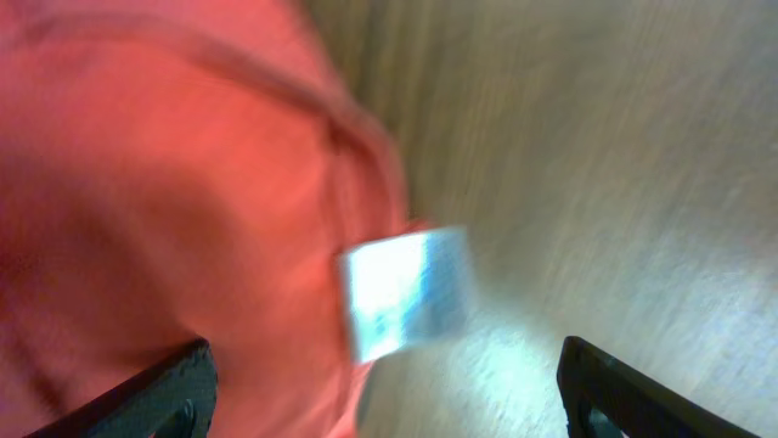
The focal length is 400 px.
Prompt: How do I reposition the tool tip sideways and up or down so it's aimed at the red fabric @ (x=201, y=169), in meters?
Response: 0.055 m left and 0.034 m up.

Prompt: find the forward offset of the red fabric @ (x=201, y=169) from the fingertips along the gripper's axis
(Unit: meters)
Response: Roughly 0.041 m.

